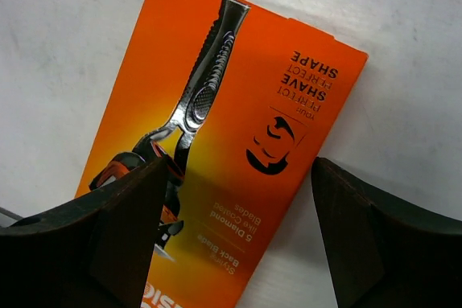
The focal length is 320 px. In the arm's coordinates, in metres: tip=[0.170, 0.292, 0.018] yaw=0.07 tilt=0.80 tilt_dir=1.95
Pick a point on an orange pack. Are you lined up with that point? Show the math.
Orange pack: at (231, 88)
Going straight down, the gripper lands at: (233, 159)
Gap right in the image ≈ 0.001 m
Gap up in the image ≈ 0.033 m
Image right, in the arm's axes = (cos(yaw), sin(yaw)) = (cos(0.07), sin(0.07)) = (0.998, 0.070)
Image up, in the arm's axes = (-sin(yaw), cos(yaw)) = (-0.070, 0.998)
Move = gap right × image right + gap up × image up = 0.001 × (0.998, 0.070) + 0.033 × (-0.070, 0.998) = (-0.001, 0.033) m
Goal = tip + move = (0.170, 0.292) + (-0.001, 0.033) = (0.169, 0.325) m
Length of the move = √((-0.001)² + 0.033²) = 0.033 m
Lined up (within 0.02 m)? 0.033 ≥ 0.02, so no
